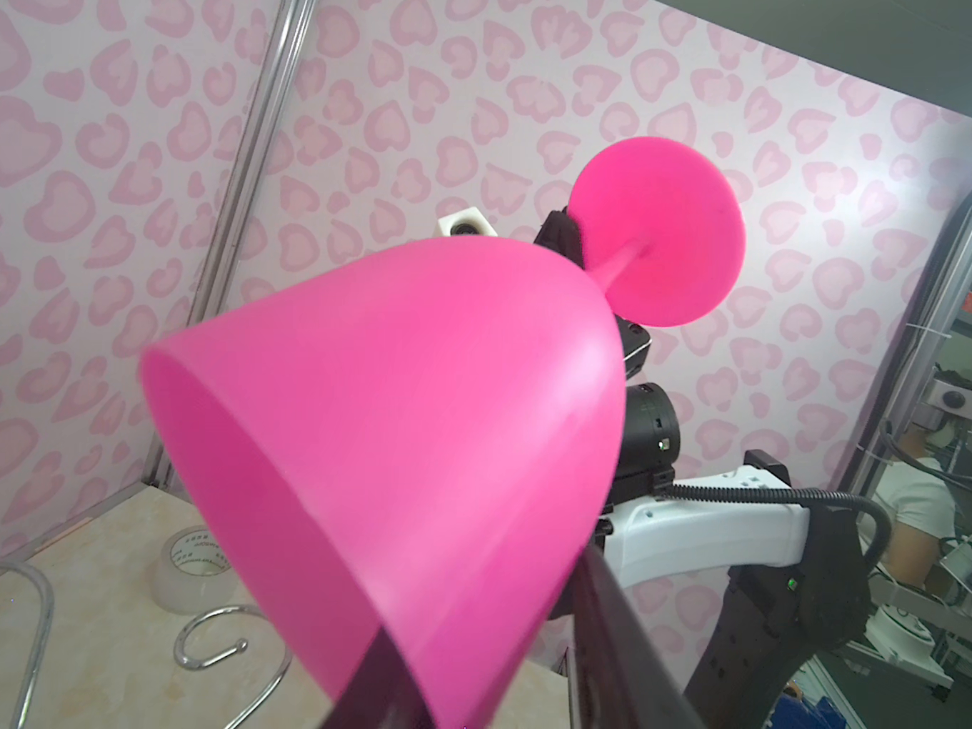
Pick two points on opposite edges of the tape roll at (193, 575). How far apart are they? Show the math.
Physical size ≈ 9.8 cm
Edge pixels: (166, 540), (209, 609)
Size in the image = √((209 − 166)² + (609 − 540)²) = 81 px
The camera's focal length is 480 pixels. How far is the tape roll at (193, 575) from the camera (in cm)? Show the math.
Depth = focal length × physical size / size in the image = 480 × 9.8 / 81 = 58.1 cm
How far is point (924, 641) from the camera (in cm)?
114.6
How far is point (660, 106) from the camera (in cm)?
72.6
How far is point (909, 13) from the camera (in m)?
2.099
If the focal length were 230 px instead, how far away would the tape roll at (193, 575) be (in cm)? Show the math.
Depth = focal length × physical size / size in the image = 230 × 9.8 / 81 = 27.8 cm
